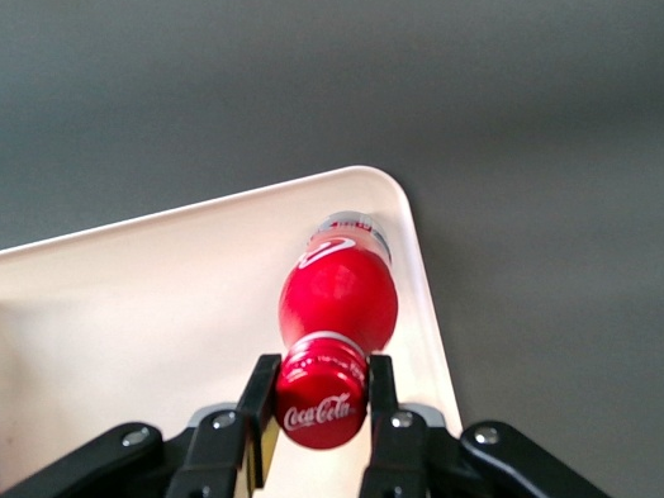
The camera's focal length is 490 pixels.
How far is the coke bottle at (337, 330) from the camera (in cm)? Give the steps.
Actual span ≈ 4.3 cm
Edge pixels: (281, 328), (392, 332)
Span in pixels = √((392 − 281)² + (332 − 328)²) = 111 px
Distance from the camera = focal length × actual span ÷ span in pixels = 490 × 4.3 ÷ 111 = 19.0 cm
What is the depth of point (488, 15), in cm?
34.6
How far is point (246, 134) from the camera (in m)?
0.341
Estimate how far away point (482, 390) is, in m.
0.337
